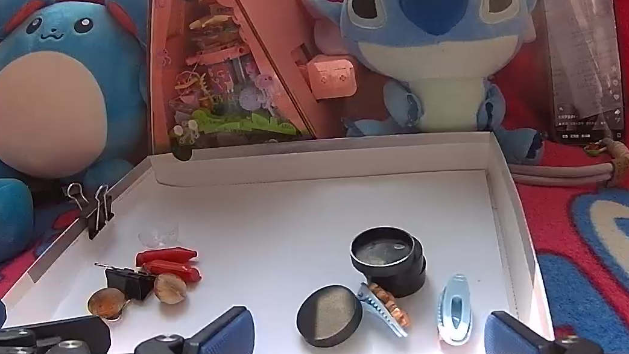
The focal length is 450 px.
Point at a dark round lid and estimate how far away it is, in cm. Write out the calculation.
Position in the image: (330, 315)
Edges: (304, 339), (353, 293)
Size in pixels = √((353 − 304)² + (339 − 293)²) = 67 px
True size ≈ 3.3 cm
Distance from the camera = focal length × true size / size in pixels = 450 × 3.3 / 67 = 22.2 cm
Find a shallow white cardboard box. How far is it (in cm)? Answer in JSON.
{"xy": [273, 217], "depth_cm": 31.7}
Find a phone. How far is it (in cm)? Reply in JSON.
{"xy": [575, 18], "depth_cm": 36.1}
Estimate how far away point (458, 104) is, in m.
0.335
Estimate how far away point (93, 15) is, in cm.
34.2
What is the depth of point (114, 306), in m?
0.231
